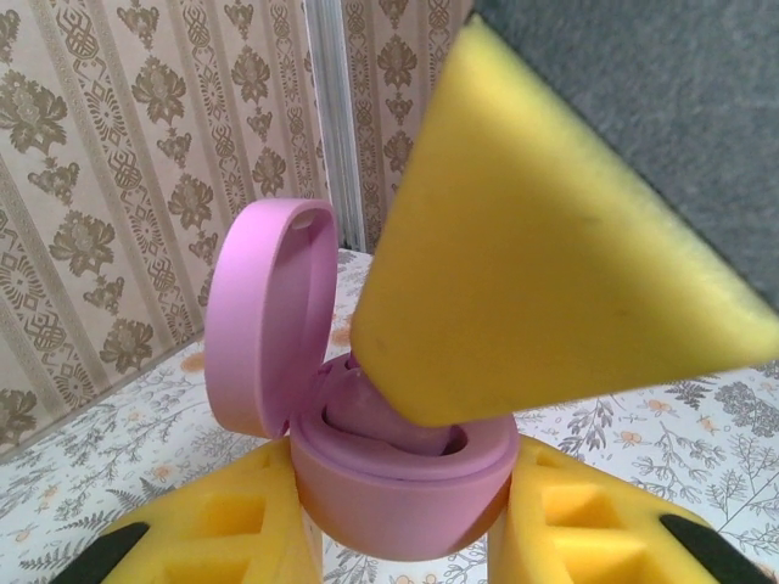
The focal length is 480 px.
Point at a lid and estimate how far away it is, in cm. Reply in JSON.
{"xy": [282, 228], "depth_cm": 7.3}
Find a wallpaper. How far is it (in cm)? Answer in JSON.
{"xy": [155, 114], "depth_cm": 54.9}
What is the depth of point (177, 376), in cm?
55.5
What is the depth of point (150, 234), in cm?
57.6
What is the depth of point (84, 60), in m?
0.475
